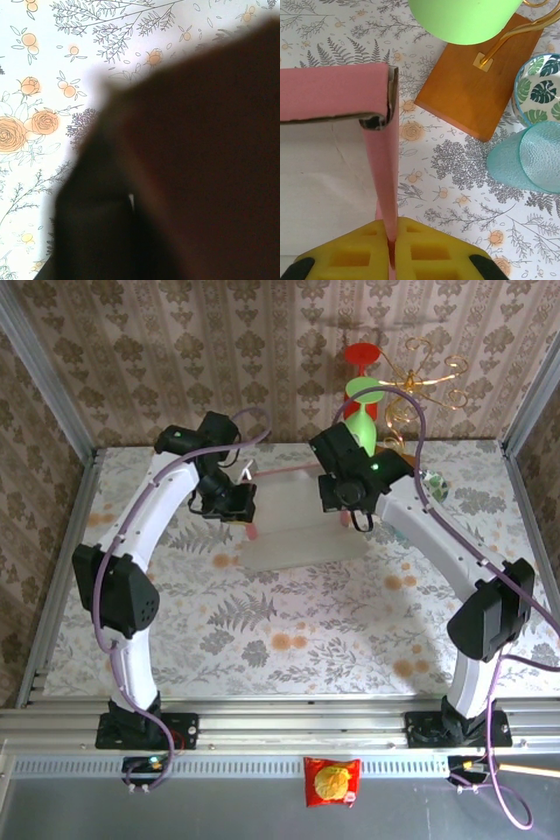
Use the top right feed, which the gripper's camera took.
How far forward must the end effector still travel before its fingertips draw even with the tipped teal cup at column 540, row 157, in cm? approx. 19.4 cm
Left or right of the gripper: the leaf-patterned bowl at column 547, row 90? right
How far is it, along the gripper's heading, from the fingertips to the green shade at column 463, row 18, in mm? approx. 105 mm
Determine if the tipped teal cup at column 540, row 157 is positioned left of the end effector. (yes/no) no
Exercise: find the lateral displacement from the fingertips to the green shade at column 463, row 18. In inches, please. right by 2.0 in
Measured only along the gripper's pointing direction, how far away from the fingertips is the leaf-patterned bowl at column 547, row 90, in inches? approx. 10.9 in
